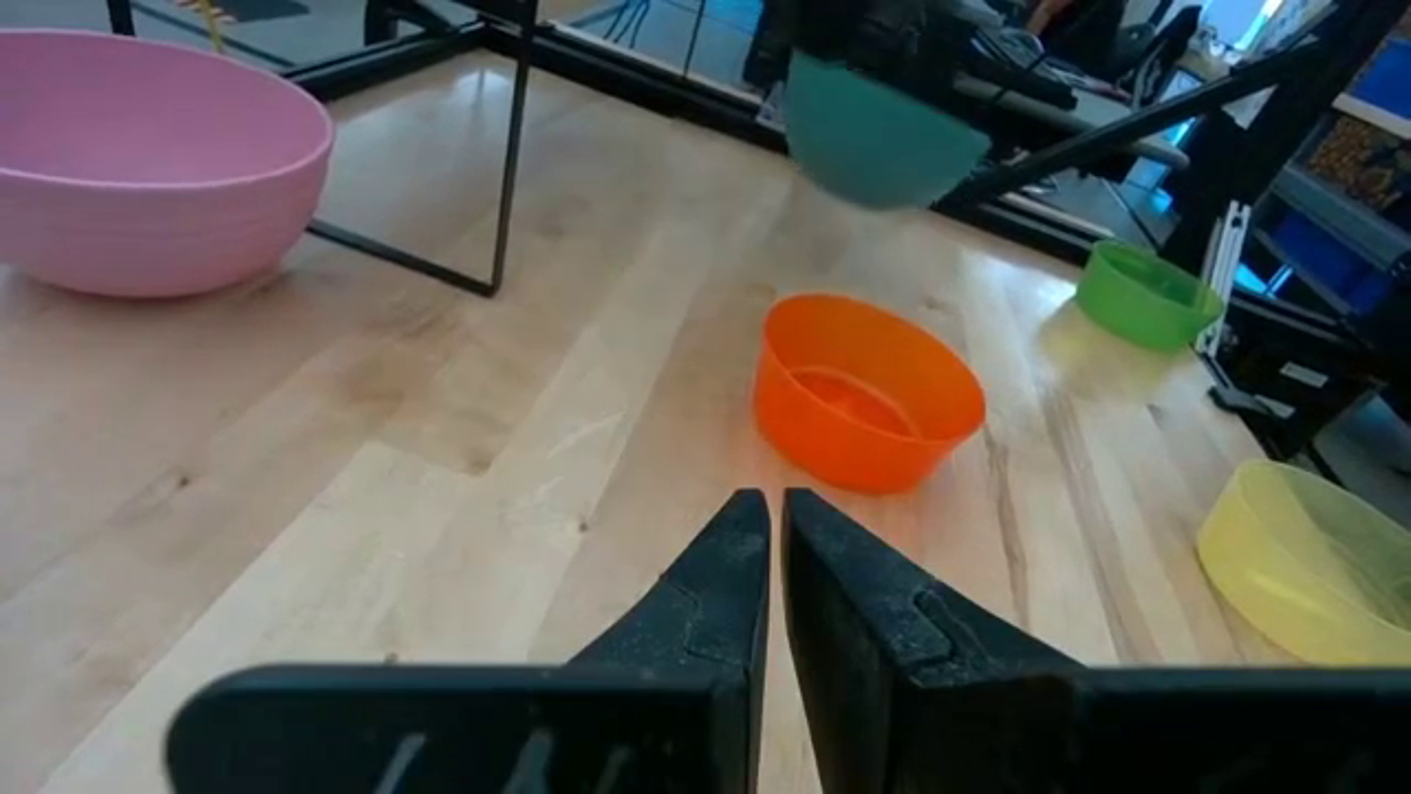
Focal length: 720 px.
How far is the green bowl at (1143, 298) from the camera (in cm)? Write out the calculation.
Actual size: about 10.6 cm
Edge pixels: (1087, 268), (1201, 330)
Apparent size = sqrt((1201 - 1087)^2 + (330 - 268)^2) = 130 px
Depth = focal length * actual size / apparent size = 720 * 10.6 / 130 = 58.7 cm
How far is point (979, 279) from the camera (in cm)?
61.4
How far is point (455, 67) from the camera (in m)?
0.624
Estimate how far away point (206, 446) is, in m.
0.247
